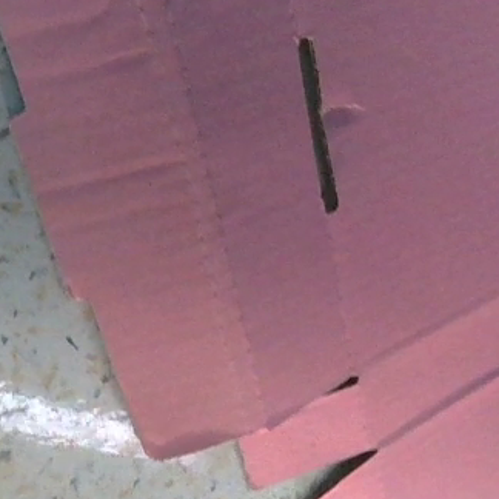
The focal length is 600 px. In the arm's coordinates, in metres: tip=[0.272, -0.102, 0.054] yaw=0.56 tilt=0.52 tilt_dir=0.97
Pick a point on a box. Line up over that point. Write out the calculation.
Box: pixel (428, 79)
Going straight down, the gripper lands at: (142, 324)
Error right in the image ~ 0.075 m
Error up in the image ~ 0.051 m
Image right, in the arm's axes = (cos(yaw), sin(yaw)) = (cos(0.56), sin(0.56)) = (0.847, 0.531)
Image up, in the arm's axes = (-sin(yaw), cos(yaw)) = (-0.531, 0.847)
Move = error right * image right + error up * image up = 0.075 * (0.847, 0.531) + 0.051 * (-0.531, 0.847) = (0.036, 0.083) m
Goal = tip + move = (0.272, -0.102) + (0.036, 0.083) = (0.308, -0.019) m
Length of the move = sqrt(0.036**2 + 0.083**2) = 0.090 m
Already lined up (within 0.02 m)? 0.090 >= 0.02, so no
